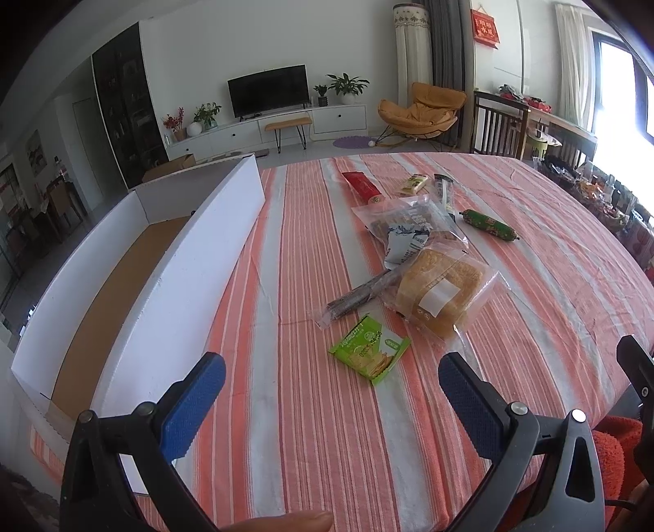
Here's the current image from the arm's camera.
Question: Please tell me the depth of the bagged bread loaf located at 443,292 as seen from the camera. (in centimetres) Digits only.
Answer: 21.0

Question: The green sausage located at 488,224 or the spot at pixel 305,440: which one is farther away from the camera?
Answer: green sausage located at 488,224

Question: Is the spot at pixel 304,475 farther from the camera than the dark snack stick located at 359,294, or is it the other way around?
Answer: dark snack stick located at 359,294

Question: Could you estimate how far the striped tablecloth located at 327,450 is from the camera, in centimetres? Digits only.
Answer: 16.9

Question: How far is the bagged bread loaf located at 443,292 away from the red packet located at 364,186, in centimetres? Digits only.
Answer: 27.3

Question: Determine whether the long white box located at 135,278 is positioned at a distance of less than 50cm from the camera. (Y/N)
Answer: Y

